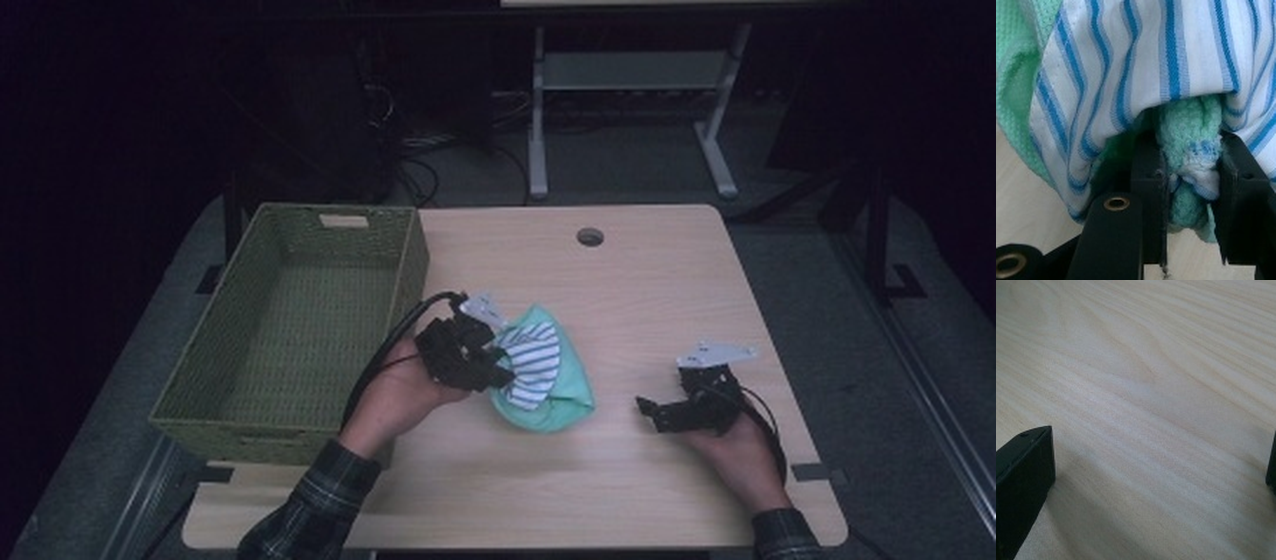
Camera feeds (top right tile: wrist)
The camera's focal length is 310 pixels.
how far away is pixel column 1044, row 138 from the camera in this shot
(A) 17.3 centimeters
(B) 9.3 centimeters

B

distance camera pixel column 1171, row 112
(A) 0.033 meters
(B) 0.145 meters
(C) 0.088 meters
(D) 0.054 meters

C

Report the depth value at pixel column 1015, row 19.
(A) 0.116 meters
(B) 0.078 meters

A

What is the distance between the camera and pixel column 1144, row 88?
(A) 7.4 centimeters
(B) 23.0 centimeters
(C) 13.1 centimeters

A

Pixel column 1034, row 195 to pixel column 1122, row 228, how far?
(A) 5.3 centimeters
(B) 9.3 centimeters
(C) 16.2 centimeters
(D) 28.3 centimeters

C

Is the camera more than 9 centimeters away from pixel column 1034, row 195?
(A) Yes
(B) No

A

